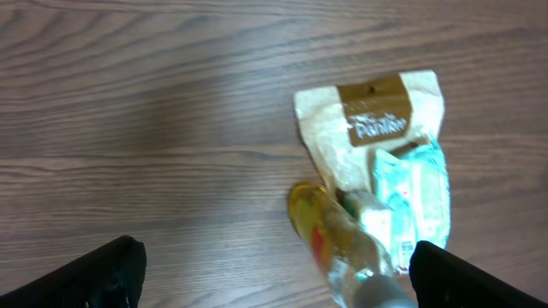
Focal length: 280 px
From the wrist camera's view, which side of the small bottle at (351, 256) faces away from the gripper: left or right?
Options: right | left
right
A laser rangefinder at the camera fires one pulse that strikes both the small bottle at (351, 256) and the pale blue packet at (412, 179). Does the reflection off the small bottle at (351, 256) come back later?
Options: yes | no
no
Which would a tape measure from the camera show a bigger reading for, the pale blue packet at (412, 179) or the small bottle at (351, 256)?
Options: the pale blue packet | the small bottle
the pale blue packet
